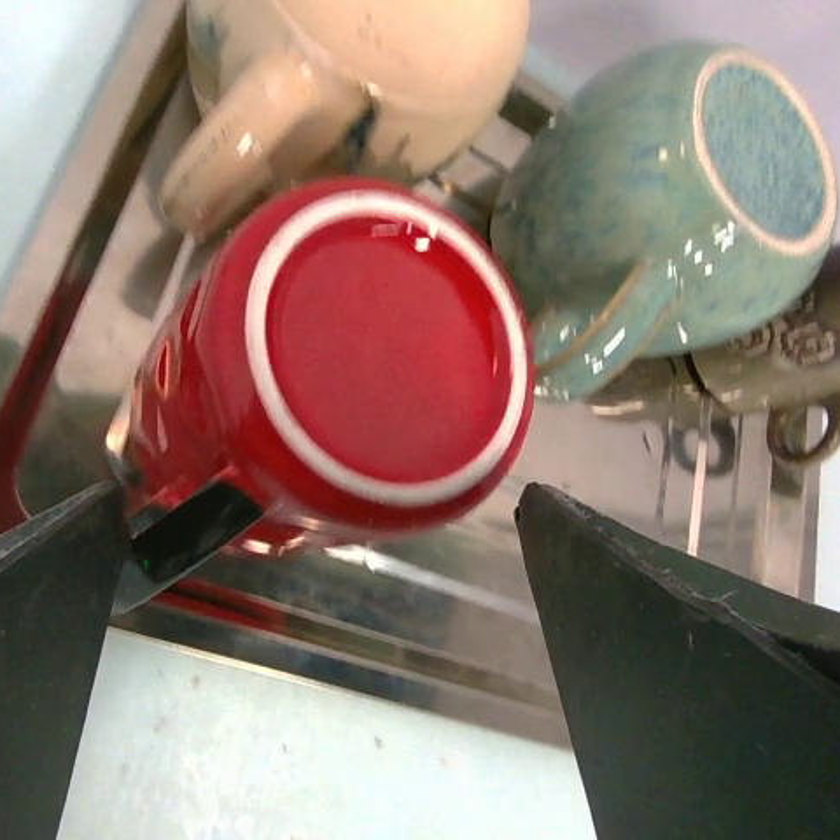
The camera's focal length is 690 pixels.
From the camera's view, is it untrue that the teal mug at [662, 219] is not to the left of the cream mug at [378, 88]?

No

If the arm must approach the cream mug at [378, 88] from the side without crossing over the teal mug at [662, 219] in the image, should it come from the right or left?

Left

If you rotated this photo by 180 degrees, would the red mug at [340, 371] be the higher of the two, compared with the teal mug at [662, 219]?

Yes

